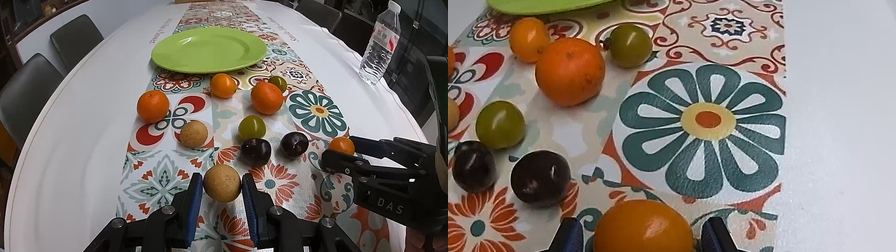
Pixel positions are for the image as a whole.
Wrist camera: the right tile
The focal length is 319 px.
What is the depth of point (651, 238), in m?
0.11
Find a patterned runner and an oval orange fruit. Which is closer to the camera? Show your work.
Patterned runner: pixel (710, 114), depth ~ 16.8 cm
Oval orange fruit: pixel (643, 240), depth ~ 10.9 cm
Depths: 10.9 < 16.8
Answer: oval orange fruit
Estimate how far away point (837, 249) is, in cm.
11.7
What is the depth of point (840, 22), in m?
0.21
